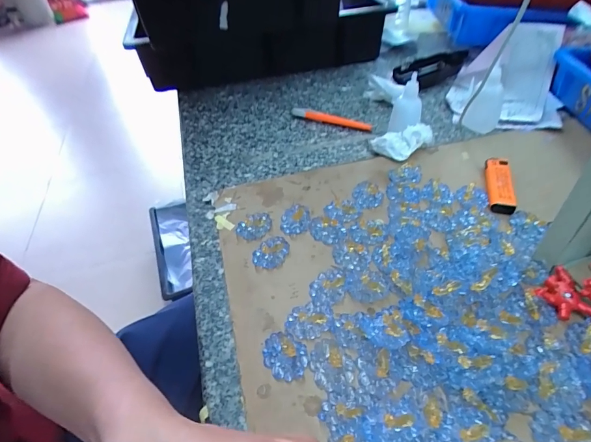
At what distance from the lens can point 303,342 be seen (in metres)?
0.28

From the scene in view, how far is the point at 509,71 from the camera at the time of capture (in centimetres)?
55.3

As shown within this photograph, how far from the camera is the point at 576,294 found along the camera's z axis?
0.28 metres

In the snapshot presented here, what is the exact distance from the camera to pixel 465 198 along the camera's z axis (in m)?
0.38

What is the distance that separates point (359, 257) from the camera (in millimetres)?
334

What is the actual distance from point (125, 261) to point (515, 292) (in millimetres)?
1544

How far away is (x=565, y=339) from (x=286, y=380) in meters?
0.21

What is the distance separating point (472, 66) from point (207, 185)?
45.1 cm

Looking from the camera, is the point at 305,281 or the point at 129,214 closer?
the point at 305,281

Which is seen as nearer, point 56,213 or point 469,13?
point 469,13

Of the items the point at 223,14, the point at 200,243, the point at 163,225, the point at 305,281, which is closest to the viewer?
the point at 305,281

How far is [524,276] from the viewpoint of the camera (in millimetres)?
304

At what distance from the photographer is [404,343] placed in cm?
26.3

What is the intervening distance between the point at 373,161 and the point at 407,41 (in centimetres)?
39.5

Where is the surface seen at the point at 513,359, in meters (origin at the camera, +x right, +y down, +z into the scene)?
(0.150, 0.095, 0.250)

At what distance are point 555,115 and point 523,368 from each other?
40.0 cm

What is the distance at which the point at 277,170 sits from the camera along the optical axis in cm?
45.6

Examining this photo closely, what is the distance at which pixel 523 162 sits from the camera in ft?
1.38

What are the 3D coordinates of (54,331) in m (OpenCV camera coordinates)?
(-0.158, 0.073, 0.239)

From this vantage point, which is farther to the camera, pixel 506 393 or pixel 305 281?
pixel 305 281

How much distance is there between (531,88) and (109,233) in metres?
1.67

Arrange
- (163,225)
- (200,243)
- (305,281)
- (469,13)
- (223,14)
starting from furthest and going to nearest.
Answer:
(163,225), (469,13), (223,14), (200,243), (305,281)

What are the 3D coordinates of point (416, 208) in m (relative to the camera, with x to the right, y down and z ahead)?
(0.124, -0.013, 0.373)
